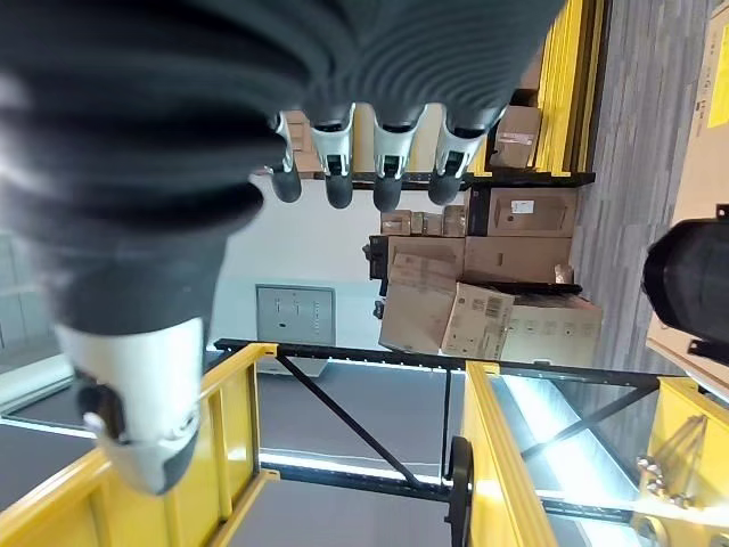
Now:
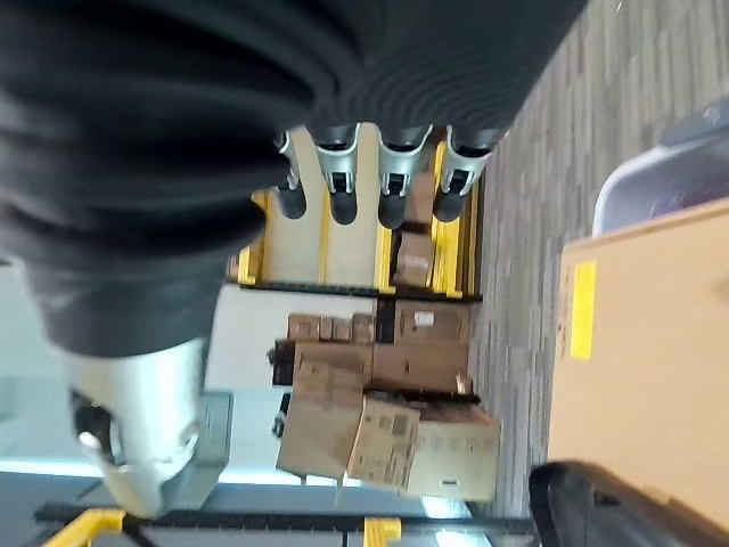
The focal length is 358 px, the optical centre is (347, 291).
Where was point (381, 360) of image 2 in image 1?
[472, 253]
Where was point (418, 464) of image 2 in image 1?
[510, 343]
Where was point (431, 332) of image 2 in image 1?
[529, 221]
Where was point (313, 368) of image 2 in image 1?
[407, 259]
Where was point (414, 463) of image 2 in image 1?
[506, 342]
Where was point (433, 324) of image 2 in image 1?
[533, 212]
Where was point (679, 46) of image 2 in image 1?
out of view
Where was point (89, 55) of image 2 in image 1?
on the gripper
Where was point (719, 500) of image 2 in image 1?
out of view
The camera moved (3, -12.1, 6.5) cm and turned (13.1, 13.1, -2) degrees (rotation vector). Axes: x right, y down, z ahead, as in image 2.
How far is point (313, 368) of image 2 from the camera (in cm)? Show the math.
Same point in image 1: (407, 259)
Lens distortion: small
Without the rotation = (407, 259) rotated by (-13.1, -13.1, 2) degrees = (324, 342)
Parallax in y = 342 - 368 = -26 px
Pixels from centre = 342 - 291 = 51 px
Depth = (focal length · move down - pixels from centre · move ahead) / parallax = (358 · (-12.1) - 51 · 6.5) / (-26) = (-4331.8 - 331.5) / (-26) = -4663.3 / (-26) = 179.4 cm
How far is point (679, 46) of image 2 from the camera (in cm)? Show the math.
Same point in image 1: out of view, so can't triangulate
Depth by eye ≈ 84.6 cm
